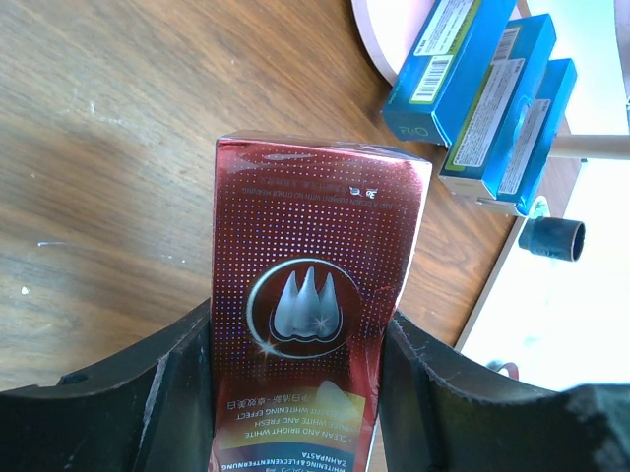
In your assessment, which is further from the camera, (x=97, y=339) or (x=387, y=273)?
(x=97, y=339)

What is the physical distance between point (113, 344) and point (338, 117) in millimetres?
235

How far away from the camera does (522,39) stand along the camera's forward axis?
14.87 inches

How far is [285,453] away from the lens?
11.7cm

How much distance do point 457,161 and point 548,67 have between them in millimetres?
198

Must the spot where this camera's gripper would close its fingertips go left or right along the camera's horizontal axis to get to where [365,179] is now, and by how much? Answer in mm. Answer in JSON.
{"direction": "right", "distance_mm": 20}

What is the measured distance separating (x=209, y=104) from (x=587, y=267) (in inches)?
32.39

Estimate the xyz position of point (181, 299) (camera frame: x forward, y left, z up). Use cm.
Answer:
(26.0, 9.5, -4.1)

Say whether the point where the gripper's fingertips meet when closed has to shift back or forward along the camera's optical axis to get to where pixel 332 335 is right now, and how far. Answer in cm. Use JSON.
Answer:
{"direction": "back", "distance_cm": 3.7}

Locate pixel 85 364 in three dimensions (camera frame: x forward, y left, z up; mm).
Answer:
(227, 141, -75)

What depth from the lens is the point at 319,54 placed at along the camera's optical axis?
0.293m

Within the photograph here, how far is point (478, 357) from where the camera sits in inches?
23.73

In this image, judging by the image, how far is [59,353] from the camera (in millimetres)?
216

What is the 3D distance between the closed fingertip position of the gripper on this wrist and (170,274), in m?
0.137

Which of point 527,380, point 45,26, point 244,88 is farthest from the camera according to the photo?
point 527,380

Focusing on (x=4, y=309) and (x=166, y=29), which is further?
(x=166, y=29)

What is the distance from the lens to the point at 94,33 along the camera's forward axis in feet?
0.644

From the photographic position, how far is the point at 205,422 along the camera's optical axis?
107mm

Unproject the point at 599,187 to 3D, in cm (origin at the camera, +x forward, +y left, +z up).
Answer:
(81.3, -59.7, 11.1)

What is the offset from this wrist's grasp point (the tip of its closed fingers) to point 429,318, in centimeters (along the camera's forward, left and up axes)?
(34.6, -14.8, -7.7)

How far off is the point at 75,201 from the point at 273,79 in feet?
0.495

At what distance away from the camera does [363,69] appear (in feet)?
1.072

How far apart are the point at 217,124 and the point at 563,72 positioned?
40.7 cm

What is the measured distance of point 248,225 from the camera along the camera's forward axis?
0.325ft

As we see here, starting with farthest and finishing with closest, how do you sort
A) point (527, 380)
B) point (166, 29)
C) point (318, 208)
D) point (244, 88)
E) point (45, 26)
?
point (527, 380) > point (244, 88) > point (166, 29) > point (45, 26) > point (318, 208)

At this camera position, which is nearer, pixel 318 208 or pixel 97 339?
pixel 318 208

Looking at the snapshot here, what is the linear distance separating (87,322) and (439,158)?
368 mm
